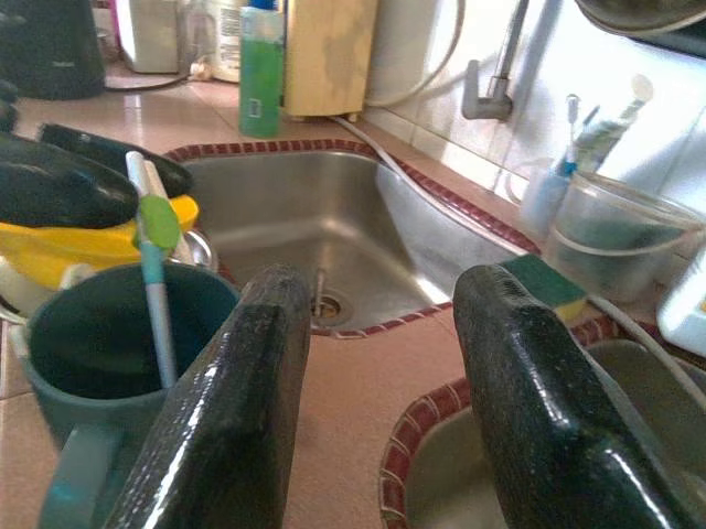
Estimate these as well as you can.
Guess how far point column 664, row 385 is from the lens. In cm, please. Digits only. 37.1
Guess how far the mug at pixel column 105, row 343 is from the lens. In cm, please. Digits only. 20.5
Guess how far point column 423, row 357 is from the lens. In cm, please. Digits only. 32.1
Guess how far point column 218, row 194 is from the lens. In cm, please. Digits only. 64.0
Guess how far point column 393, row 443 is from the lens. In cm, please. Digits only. 25.7
